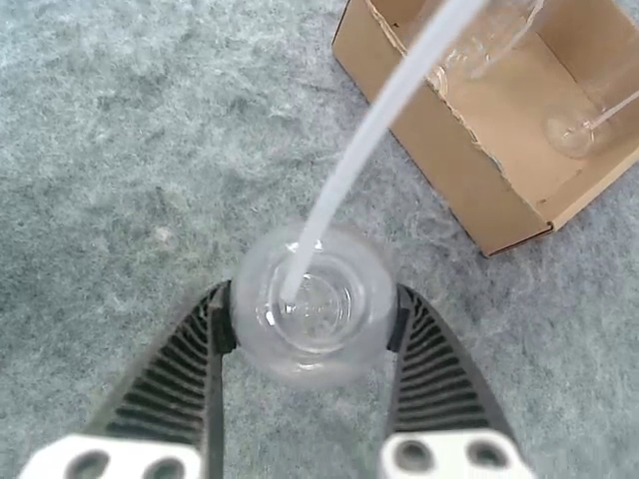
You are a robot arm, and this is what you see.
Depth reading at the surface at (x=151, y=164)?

Seen from the camera, the surface at (x=151, y=164) lies at a depth of 24.6 centimetres.

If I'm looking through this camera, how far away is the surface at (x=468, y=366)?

The range from the camera to the surface at (x=468, y=366) is 10.2 centimetres.

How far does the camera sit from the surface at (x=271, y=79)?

The range from the camera to the surface at (x=271, y=79) is 29.3 centimetres.

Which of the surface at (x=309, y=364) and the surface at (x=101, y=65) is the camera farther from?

Out of the surface at (x=309, y=364) and the surface at (x=101, y=65), the one further from the camera is the surface at (x=101, y=65).

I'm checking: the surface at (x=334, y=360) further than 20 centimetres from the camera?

nope

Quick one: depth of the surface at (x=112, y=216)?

The surface at (x=112, y=216) has a depth from the camera of 23.3 centimetres.

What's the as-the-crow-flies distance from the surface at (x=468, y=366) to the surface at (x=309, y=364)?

The Euclidean distance from the surface at (x=468, y=366) to the surface at (x=309, y=364) measures 4.3 centimetres.

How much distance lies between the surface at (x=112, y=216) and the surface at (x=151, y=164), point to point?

The surface at (x=112, y=216) and the surface at (x=151, y=164) are 3.5 centimetres apart.

